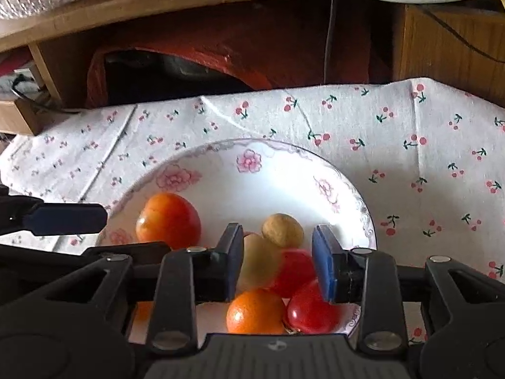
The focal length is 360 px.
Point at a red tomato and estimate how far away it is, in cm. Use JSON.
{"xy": [296, 269], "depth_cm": 19.3}
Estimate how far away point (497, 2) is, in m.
0.24
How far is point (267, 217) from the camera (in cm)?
24.9
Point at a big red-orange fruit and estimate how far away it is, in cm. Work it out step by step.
Pixel: (168, 219)
Endpoints: (139, 213), (201, 228)
Apparent span = √((201 − 139)² + (228 − 213)²) = 64 px
Actual span ≈ 4.2 cm
Depth = focal length × actual span ÷ apparent span = 360 × 4.2 ÷ 64 = 23.6 cm
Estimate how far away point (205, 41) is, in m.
0.37
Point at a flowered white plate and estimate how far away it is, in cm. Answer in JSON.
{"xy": [336, 186], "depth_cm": 23.1}
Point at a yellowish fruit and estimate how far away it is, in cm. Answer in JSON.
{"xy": [256, 260], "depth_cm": 19.3}
